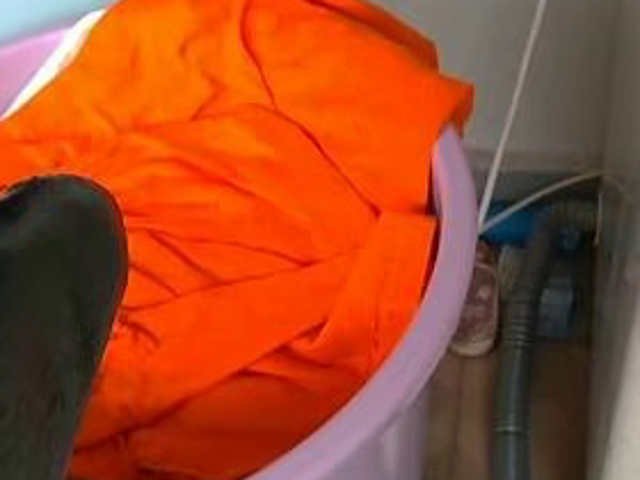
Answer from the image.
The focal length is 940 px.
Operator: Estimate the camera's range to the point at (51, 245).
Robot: Roughly 86 mm
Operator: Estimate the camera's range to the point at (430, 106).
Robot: Roughly 410 mm
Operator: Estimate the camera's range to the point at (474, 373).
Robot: Roughly 1023 mm
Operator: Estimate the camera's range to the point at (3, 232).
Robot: Roughly 82 mm
